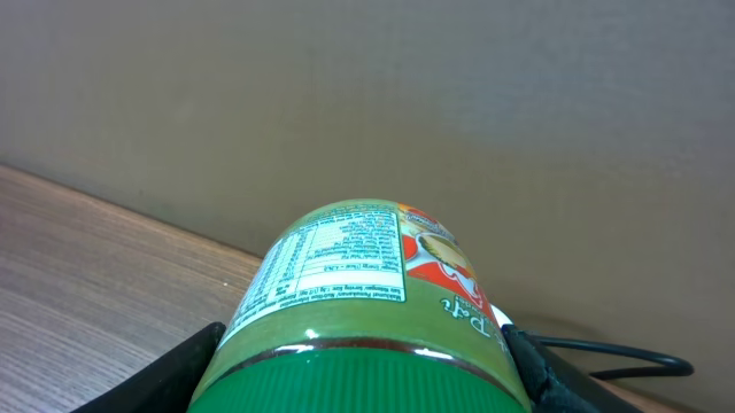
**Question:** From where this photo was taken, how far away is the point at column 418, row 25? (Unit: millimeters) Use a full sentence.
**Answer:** The z-distance from the camera to the point at column 418, row 25 is 177 mm.

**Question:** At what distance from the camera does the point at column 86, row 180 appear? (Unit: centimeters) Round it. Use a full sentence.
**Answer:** The point at column 86, row 180 lies at roughly 38 cm from the camera.

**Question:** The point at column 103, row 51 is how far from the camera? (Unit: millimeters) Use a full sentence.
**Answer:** Seen from the camera, the point at column 103, row 51 lies at a depth of 273 mm.

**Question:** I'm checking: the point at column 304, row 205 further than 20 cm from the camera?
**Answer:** Yes.

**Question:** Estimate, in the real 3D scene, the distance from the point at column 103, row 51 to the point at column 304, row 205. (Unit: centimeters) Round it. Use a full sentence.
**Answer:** The 3D distance between the point at column 103, row 51 and the point at column 304, row 205 comes to 19 cm.

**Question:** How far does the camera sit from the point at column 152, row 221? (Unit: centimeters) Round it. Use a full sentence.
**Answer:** The camera is separated from the point at column 152, row 221 by 35 cm.

